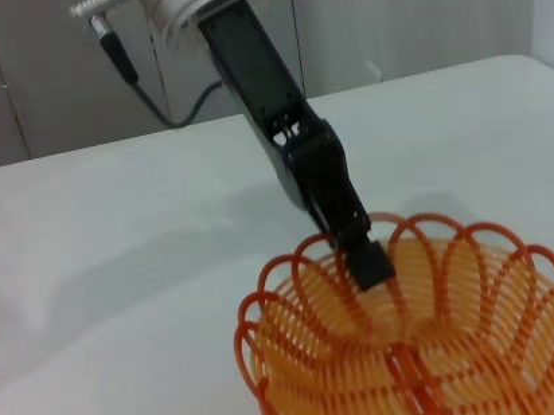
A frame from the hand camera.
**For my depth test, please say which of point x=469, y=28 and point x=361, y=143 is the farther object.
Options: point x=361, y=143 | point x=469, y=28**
point x=469, y=28

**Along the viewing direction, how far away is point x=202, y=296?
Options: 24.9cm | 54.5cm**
54.5cm

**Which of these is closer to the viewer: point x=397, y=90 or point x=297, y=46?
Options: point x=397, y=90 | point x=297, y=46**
point x=397, y=90

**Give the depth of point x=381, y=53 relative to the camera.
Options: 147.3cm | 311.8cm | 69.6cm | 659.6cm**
147.3cm

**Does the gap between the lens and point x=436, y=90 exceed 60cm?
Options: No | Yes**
Yes

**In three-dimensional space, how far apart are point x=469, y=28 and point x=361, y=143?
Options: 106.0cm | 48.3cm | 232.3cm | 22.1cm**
48.3cm

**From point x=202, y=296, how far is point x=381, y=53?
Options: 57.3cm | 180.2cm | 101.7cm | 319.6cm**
101.7cm

